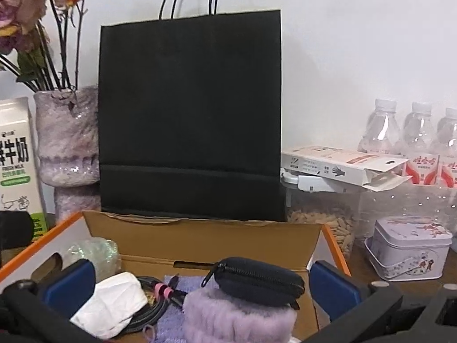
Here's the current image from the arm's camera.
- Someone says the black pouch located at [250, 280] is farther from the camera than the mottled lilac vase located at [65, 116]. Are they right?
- no
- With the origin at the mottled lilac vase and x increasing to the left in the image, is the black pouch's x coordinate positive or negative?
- negative
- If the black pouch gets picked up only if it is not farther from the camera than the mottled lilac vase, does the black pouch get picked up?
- yes
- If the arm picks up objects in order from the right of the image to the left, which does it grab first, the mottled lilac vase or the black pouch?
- the black pouch
